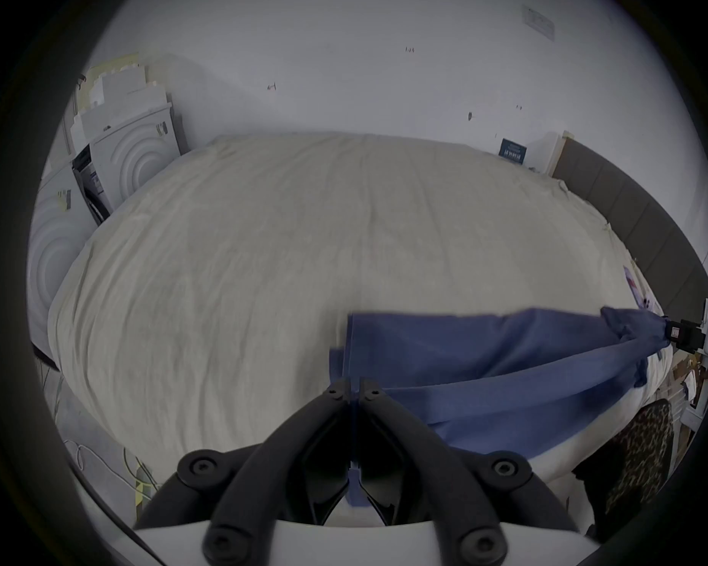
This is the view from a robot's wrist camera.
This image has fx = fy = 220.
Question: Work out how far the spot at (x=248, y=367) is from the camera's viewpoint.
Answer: approx. 17.7 centimetres

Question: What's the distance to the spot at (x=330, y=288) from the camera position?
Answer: approx. 23.9 centimetres

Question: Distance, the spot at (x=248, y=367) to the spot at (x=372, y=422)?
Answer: approx. 15.1 centimetres

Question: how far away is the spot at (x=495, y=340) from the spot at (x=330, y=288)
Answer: approx. 19.2 centimetres

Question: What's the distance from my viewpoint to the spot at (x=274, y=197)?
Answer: approx. 36.7 centimetres

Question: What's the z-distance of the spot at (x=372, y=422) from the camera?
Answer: approx. 7.2 centimetres

